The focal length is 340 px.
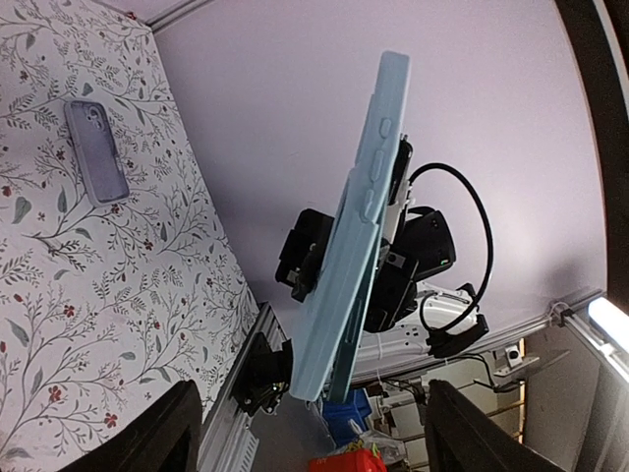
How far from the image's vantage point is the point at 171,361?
0.405 metres

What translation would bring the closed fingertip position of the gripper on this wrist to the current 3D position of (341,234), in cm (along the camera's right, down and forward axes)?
(1.0, -5.1, 2.3)

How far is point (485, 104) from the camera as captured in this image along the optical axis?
2.060 feet

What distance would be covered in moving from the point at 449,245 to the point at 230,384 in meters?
0.424

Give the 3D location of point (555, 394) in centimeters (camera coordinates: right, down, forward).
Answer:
(300.5, 201.1, 301.9)

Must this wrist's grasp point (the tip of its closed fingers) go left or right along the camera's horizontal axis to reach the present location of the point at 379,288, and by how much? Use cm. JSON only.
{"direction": "right", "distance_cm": 5.1}

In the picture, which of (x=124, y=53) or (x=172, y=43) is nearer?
(x=124, y=53)

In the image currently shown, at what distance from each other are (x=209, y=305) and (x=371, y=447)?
1.732 feet

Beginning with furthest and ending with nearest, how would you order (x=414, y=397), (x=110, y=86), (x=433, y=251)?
(x=414, y=397)
(x=110, y=86)
(x=433, y=251)

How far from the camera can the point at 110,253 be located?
363 millimetres

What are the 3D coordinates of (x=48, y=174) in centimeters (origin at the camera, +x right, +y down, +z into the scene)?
(-29.3, -6.3, 29.0)

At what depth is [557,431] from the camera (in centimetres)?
290.4

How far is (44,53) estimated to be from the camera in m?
0.296

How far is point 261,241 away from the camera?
29.53 inches

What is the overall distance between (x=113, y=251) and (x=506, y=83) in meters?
0.804

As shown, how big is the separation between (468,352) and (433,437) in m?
0.826

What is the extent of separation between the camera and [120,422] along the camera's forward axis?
28.1cm

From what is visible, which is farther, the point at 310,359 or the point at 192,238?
the point at 192,238

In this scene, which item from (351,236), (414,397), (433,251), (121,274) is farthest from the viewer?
(414,397)

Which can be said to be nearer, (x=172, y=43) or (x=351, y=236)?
(x=351, y=236)

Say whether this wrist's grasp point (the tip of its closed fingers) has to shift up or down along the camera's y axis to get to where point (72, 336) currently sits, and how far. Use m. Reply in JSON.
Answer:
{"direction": "down", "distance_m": 0.055}

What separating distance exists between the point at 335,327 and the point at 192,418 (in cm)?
5.9

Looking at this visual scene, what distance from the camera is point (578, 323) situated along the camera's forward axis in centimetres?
61.8

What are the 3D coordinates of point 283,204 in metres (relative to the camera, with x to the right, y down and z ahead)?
(-0.061, -0.059, 0.723)

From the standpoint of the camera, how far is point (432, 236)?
0.306 metres

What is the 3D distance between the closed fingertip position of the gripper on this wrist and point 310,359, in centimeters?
2.9

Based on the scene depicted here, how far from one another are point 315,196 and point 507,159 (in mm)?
444
